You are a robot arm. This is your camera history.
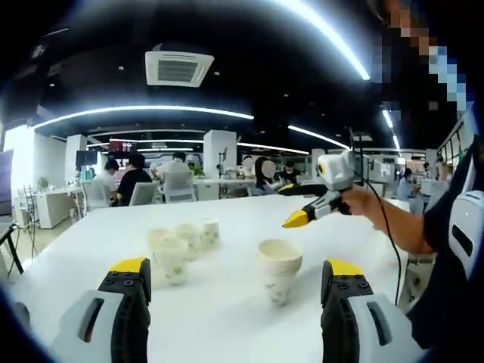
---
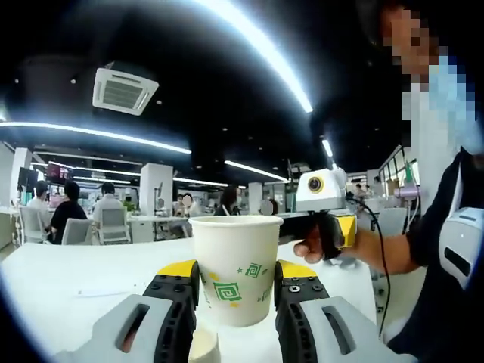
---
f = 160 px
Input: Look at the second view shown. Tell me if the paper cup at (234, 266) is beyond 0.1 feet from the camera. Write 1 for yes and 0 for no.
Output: 1
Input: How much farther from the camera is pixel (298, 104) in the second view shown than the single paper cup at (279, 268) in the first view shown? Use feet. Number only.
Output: 7.3
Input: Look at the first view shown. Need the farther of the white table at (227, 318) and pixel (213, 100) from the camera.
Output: pixel (213, 100)
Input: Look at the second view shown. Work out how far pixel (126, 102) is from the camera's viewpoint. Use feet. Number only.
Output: 5.7
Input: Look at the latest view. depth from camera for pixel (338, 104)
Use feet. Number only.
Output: 7.1
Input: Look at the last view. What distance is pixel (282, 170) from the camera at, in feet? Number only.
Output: 19.3
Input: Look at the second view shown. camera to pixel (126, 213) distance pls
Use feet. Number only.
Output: 6.3
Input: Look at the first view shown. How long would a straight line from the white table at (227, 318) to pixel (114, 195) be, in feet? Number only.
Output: 7.5
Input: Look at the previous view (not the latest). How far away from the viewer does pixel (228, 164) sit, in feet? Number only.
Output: 16.2
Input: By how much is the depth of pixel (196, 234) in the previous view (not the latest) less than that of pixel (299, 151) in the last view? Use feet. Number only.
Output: 13.1
